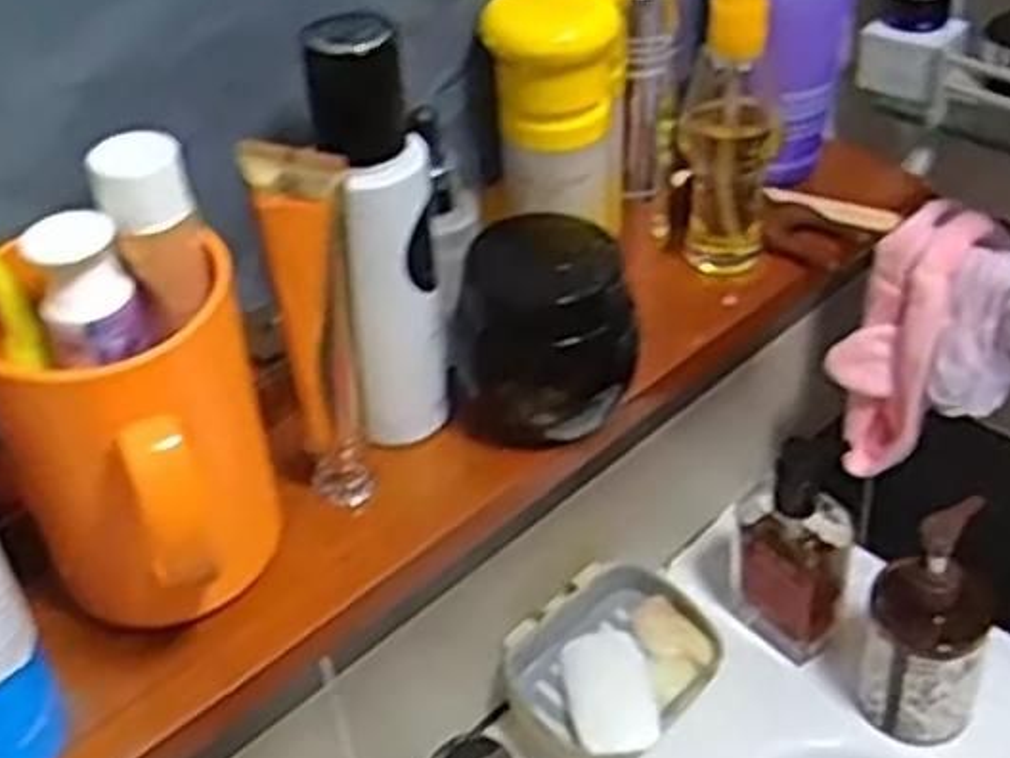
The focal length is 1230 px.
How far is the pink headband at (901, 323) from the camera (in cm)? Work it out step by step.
Edge pixels: (954, 201), (847, 471)
Real size ≈ 18.3 cm
Apparent size = √((954 − 847)² + (471 − 201)²) = 290 px
Depth = focal length × real size / apparent size = 1230 × 18.3 / 290 = 77.6 cm
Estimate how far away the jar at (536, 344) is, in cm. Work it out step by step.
Edge pixels: (546, 212), (546, 448)
Real size ≈ 9.0 cm
Apparent size = 448 − 212 = 236 px
Depth = focal length × real size / apparent size = 1230 × 9.0 / 236 = 46.9 cm
